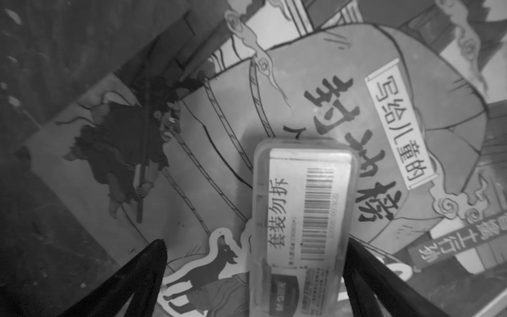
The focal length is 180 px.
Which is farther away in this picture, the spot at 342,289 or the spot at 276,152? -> The spot at 342,289.
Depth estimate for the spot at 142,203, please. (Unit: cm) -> 9.7 cm.
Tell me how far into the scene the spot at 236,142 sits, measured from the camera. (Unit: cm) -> 8.6 cm.
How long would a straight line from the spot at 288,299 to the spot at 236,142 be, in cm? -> 7.4 cm.
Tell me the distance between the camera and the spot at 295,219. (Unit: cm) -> 7.4 cm.
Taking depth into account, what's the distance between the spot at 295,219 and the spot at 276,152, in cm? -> 2.8 cm.
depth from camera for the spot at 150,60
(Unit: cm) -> 8.1 cm.
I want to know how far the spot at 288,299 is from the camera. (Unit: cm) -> 8.4 cm.
